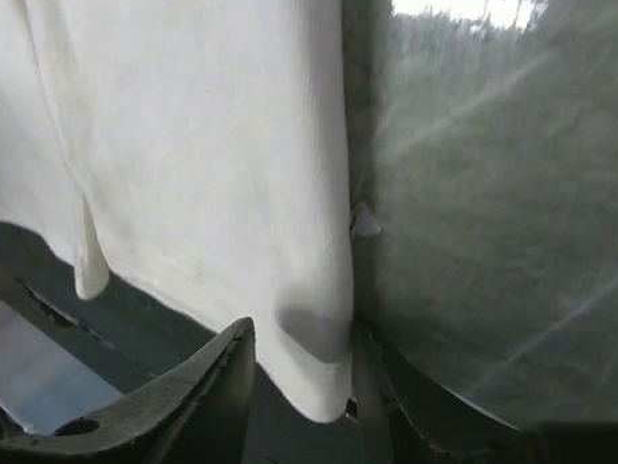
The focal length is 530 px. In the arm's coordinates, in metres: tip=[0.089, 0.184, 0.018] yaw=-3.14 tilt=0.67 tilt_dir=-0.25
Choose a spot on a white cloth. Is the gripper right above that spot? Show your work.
White cloth: at (134, 99)
Where the gripper would land: (304, 329)
Offset right in the picture ≈ -0.068 m
Offset up in the picture ≈ 0.048 m
Picture right, in the arm's axes = (cos(yaw), sin(yaw)) = (cos(-3.14), sin(-3.14)) = (-1.000, -0.002)
Picture up, in the arm's axes = (-sin(yaw), cos(yaw)) = (0.002, -1.000)
Move = offset right × picture right + offset up × picture up = -0.068 × (-1.000, -0.002) + 0.048 × (0.002, -1.000) = (0.068, -0.048) m
New position = tip + move = (0.089, 0.184) + (0.068, -0.048) = (0.157, 0.136) m
Distance to move = √(0.068² + (-0.048)²) = 0.083 m
Lined up (within 0.02 m)? 0.083 ≥ 0.02, so no
